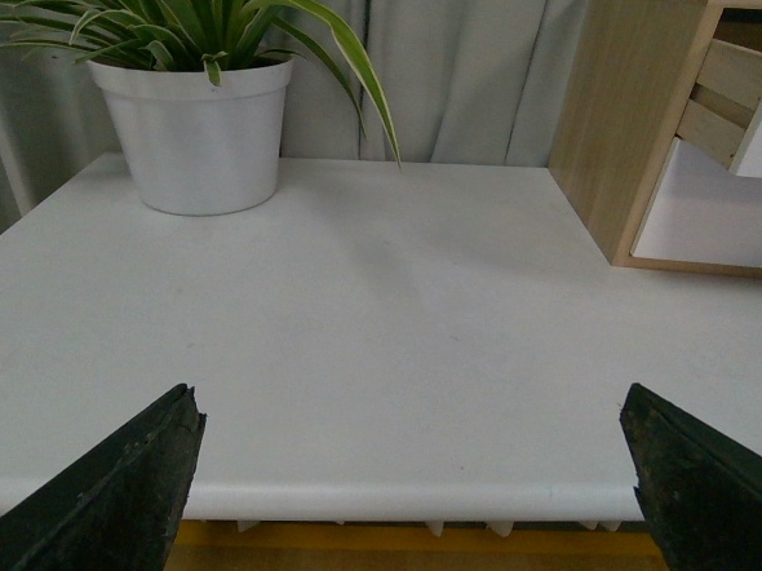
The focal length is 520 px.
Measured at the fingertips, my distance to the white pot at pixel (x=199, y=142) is 406 mm.
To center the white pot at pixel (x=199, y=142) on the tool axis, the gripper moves 145 mm to the left and 34 mm down.
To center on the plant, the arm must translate left.
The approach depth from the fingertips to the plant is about 358 mm.
